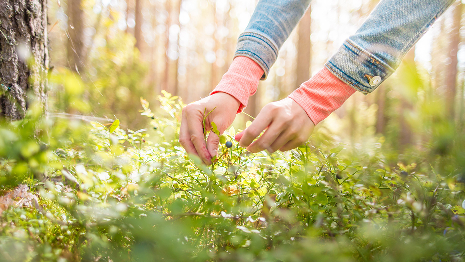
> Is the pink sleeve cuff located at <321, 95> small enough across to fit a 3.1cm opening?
no
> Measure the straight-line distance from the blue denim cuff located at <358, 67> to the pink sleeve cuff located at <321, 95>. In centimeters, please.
7.0cm
